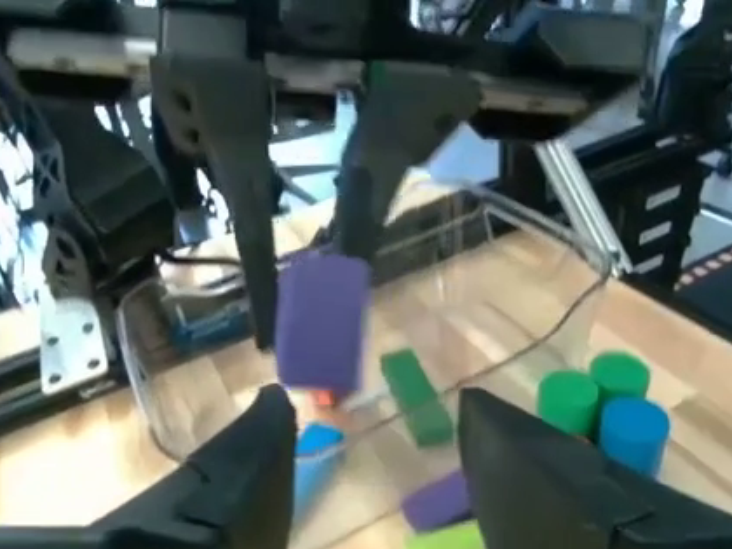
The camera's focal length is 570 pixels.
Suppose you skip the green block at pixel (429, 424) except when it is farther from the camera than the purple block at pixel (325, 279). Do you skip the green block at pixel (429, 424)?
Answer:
no
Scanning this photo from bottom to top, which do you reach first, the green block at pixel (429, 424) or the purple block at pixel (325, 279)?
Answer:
the green block
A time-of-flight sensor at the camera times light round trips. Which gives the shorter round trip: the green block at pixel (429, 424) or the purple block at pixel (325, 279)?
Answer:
the purple block
